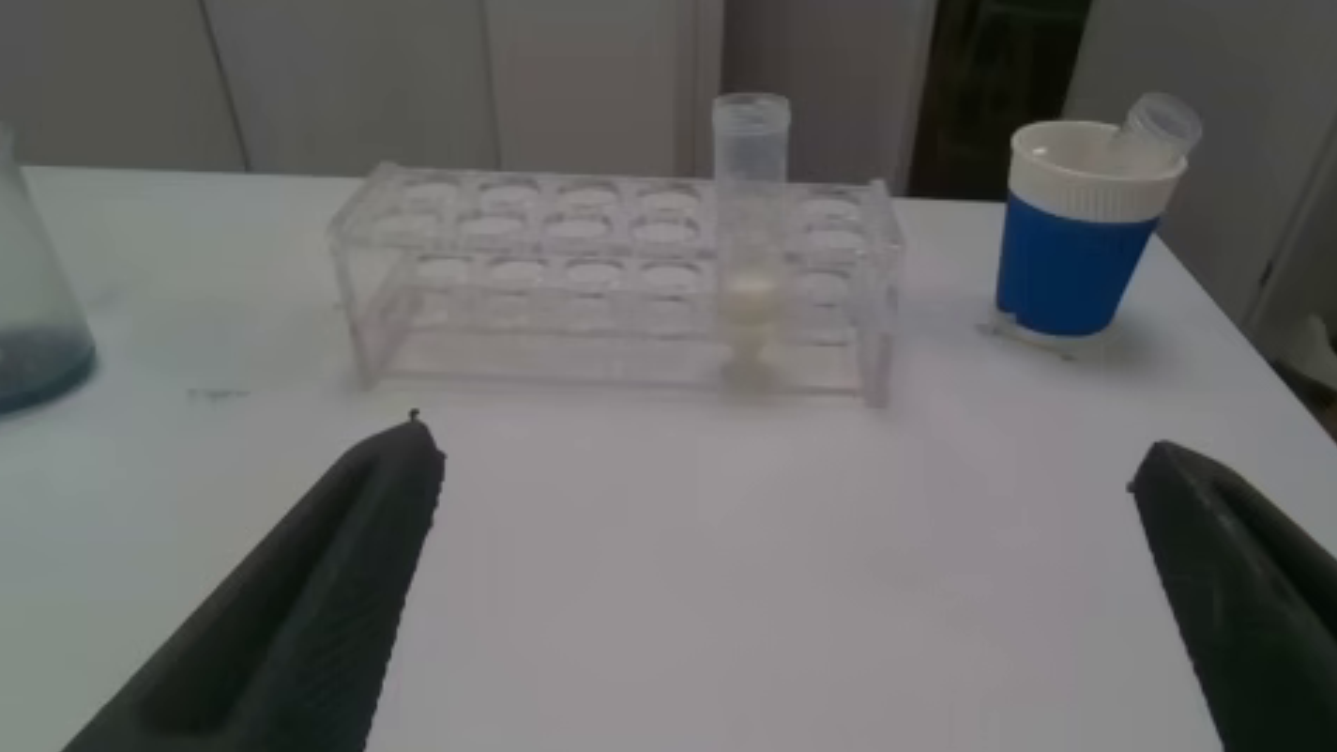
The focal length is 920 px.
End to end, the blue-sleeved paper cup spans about 106 mm.
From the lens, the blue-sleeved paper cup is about 404 mm away.
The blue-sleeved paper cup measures 66 mm across.
